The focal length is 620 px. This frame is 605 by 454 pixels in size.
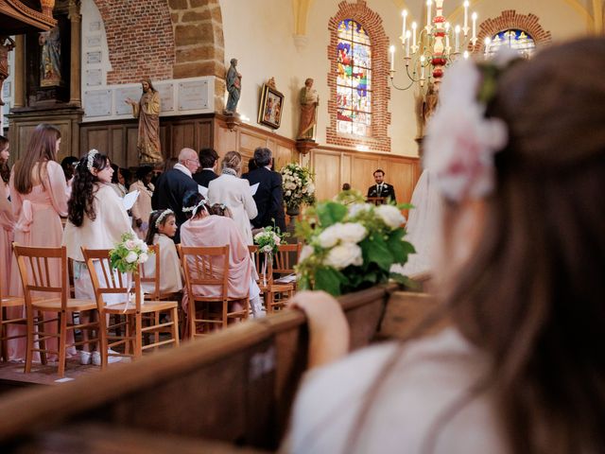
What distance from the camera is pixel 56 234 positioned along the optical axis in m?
5.40

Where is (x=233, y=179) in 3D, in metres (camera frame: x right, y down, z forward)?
(-0.81, -0.56, 7.30)

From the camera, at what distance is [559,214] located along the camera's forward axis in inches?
27.5

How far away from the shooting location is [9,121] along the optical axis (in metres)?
11.0

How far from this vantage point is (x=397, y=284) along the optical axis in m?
2.28

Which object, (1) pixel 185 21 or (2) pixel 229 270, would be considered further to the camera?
(1) pixel 185 21

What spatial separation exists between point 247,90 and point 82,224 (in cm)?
573

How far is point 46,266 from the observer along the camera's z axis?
449 cm

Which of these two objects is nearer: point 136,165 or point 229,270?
point 229,270

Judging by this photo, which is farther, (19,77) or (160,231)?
(19,77)

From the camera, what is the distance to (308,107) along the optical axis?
478 inches

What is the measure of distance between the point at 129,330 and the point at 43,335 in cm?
65

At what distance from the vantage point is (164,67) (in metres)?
9.77

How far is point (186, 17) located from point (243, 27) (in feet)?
3.63

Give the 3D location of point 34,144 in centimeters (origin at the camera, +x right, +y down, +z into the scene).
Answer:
(-227, -70, 523)

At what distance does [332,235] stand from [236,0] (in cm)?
889

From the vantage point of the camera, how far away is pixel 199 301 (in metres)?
5.60

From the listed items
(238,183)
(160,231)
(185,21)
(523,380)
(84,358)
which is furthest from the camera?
(185,21)

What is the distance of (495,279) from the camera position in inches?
28.6

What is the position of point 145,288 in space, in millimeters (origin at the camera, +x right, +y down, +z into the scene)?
(-1410, 555, 5531)

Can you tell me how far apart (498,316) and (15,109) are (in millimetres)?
11651

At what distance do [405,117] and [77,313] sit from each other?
9811mm

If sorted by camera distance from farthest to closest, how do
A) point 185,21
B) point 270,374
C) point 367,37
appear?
point 367,37 > point 185,21 > point 270,374
